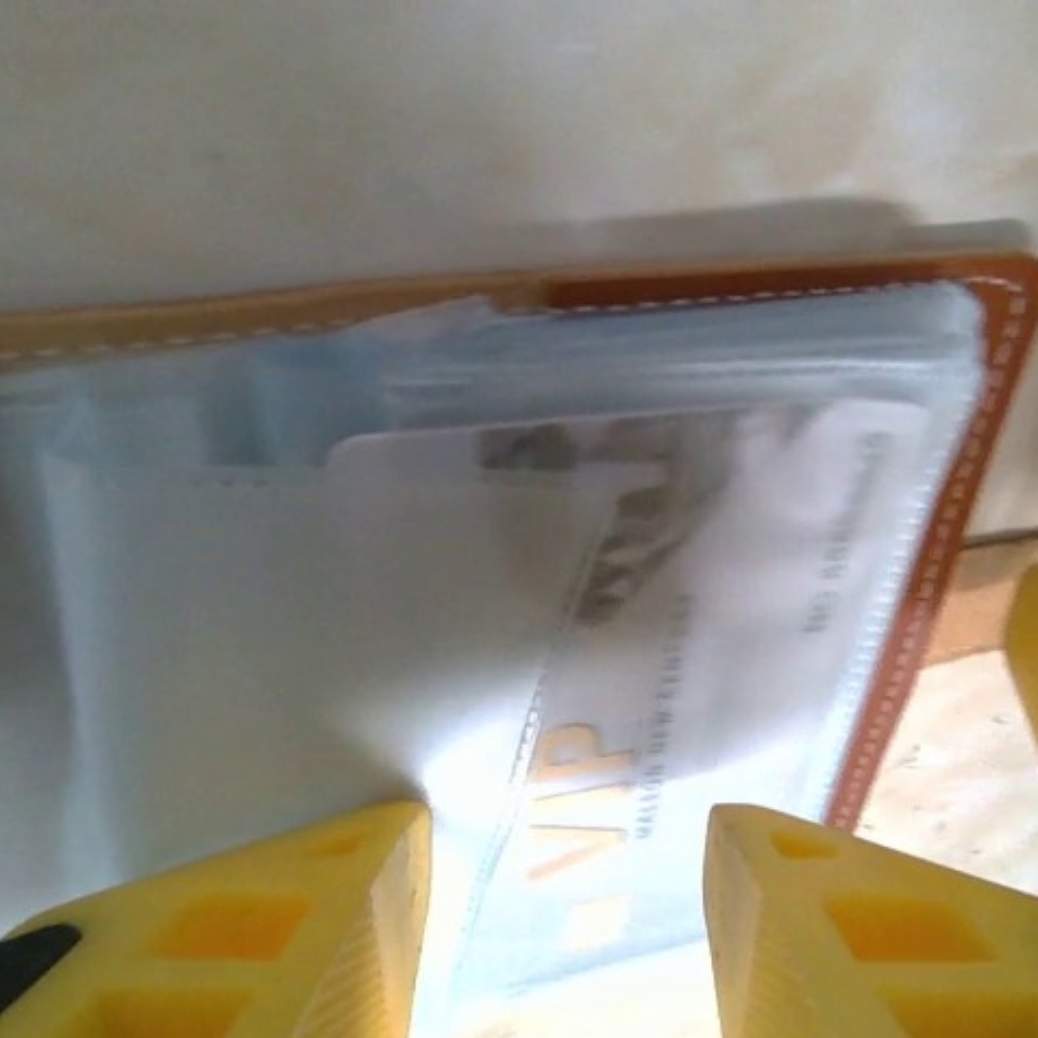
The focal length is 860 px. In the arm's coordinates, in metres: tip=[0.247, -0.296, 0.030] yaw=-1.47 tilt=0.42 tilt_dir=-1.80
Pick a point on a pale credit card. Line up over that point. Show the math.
Pale credit card: at (682, 632)
Where the gripper would land: (528, 767)
Error right in the picture ≈ 0.019 m
Error up in the picture ≈ 0.015 m
Picture right, in the arm's axes = (cos(yaw), sin(yaw)) = (cos(-1.47), sin(-1.47)) = (0.101, -0.995)
Picture up, in the arm's axes = (-sin(yaw), cos(yaw)) = (0.995, 0.101)
Move = error right × picture right + error up × picture up = 0.019 × (0.101, -0.995) + 0.015 × (0.995, 0.101) = (0.017, -0.017) m
Goal = tip + move = (0.247, -0.296) + (0.017, -0.017) = (0.264, -0.313) m
Length of the move = √(0.017² + (-0.017)²) = 0.024 m
Lined up before the move (within 0.02 m)? 0.024 ≥ 0.02, so no
